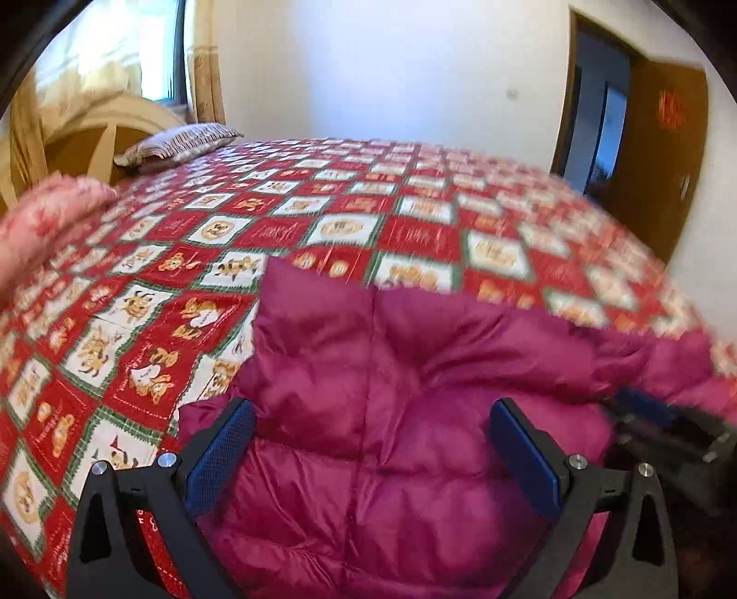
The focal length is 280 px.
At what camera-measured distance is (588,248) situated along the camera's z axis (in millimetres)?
378

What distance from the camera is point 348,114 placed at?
1610mm

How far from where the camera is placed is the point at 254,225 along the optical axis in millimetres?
354

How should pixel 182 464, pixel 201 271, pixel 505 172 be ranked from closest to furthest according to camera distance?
pixel 182 464, pixel 201 271, pixel 505 172

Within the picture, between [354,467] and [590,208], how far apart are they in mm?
894

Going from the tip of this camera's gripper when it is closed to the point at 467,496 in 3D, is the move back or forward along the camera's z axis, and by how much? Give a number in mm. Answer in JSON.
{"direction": "back", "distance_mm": 37}

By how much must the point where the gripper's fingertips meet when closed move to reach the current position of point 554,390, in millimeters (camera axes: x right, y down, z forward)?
(103, 6, 1)

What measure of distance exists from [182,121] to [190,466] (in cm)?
181.8

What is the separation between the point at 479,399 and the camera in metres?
0.130

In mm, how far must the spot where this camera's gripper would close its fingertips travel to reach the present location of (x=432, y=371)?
36

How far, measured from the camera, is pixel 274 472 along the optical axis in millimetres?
102

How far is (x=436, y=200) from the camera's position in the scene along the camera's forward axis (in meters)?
0.441

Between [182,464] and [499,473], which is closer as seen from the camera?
[182,464]

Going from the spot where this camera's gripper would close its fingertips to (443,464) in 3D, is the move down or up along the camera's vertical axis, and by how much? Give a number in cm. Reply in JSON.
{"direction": "down", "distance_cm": 2.6}

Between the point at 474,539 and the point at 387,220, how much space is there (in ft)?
1.150

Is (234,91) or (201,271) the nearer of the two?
(201,271)

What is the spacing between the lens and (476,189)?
1.770 feet

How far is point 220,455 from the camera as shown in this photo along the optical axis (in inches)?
3.07

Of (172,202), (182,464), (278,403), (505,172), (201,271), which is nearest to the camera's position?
(182,464)

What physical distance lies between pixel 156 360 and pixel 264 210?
29.3 centimetres

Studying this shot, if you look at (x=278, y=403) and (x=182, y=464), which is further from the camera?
(x=278, y=403)

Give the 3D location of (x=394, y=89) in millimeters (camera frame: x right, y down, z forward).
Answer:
(161, -1548, 1459)

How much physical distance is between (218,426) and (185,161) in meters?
1.229

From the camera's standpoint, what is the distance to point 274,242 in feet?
1.040

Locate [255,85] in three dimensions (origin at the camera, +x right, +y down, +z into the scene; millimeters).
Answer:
(-844, -1699, 1430)

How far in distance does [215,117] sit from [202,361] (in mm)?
1799

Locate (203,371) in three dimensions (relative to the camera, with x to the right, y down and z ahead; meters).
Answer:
(-0.122, 0.039, 0.179)
